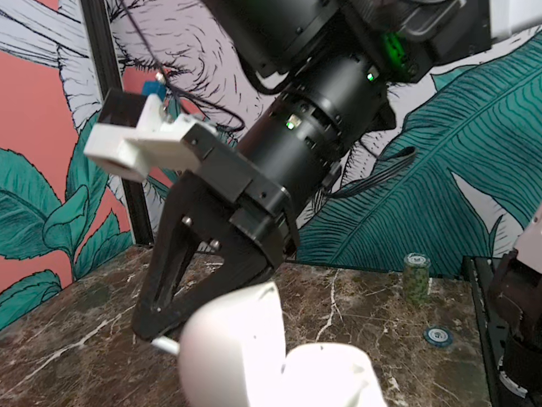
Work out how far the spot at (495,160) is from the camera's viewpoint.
Approximately 61.4cm
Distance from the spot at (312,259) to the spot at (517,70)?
Approximately 50.6cm
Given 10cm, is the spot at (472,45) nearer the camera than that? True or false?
False
